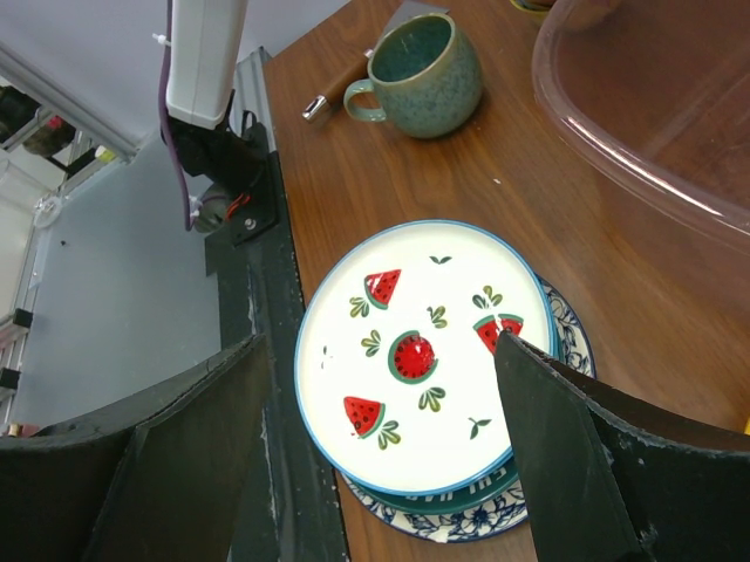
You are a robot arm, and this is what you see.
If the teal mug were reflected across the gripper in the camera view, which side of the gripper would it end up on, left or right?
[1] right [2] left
2
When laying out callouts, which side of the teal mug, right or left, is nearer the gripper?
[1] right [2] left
2
